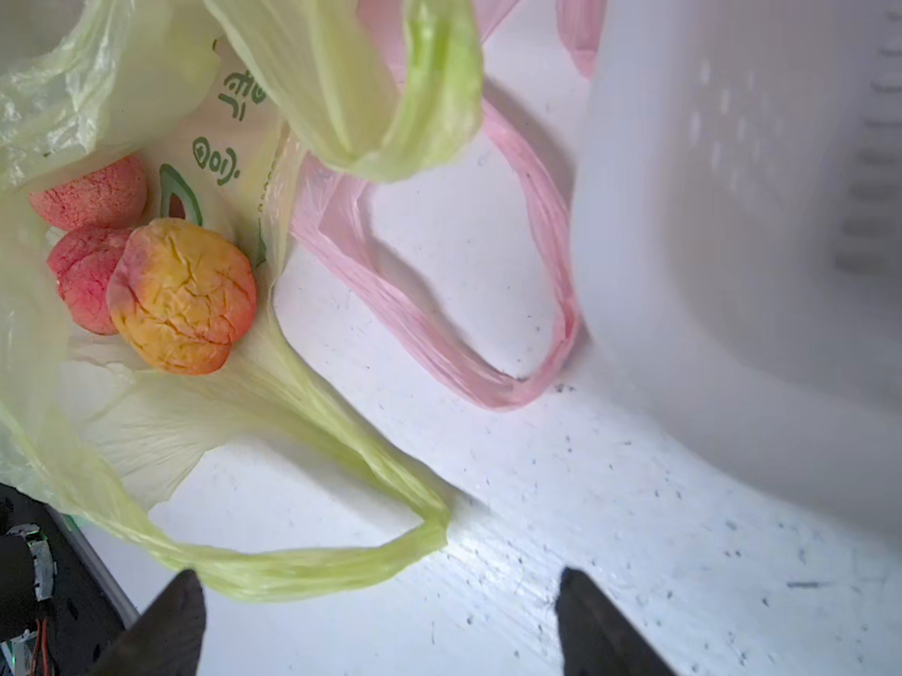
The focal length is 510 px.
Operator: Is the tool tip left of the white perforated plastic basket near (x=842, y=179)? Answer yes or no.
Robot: yes
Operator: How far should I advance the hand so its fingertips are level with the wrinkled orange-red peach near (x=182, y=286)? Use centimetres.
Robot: 15.0
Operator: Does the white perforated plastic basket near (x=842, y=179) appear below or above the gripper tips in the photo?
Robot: above
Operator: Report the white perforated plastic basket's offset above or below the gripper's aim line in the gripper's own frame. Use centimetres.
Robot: up: 5.1
